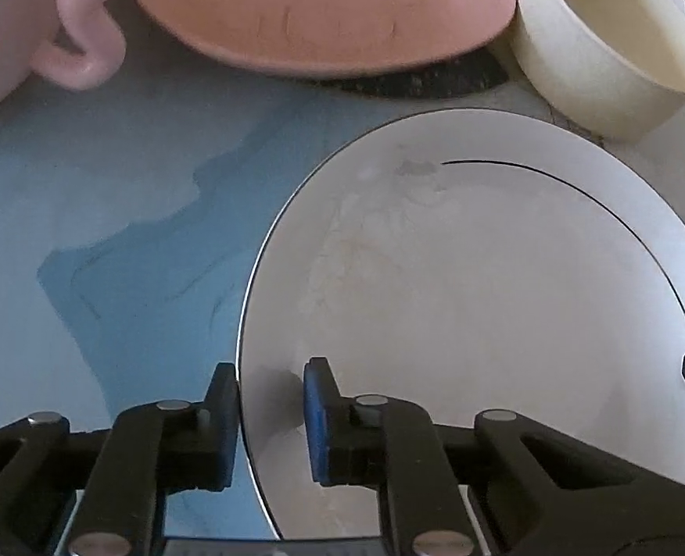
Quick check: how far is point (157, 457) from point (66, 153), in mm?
161 millimetres
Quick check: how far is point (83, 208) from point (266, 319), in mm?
87 millimetres
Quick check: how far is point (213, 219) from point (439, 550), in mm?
166 millimetres
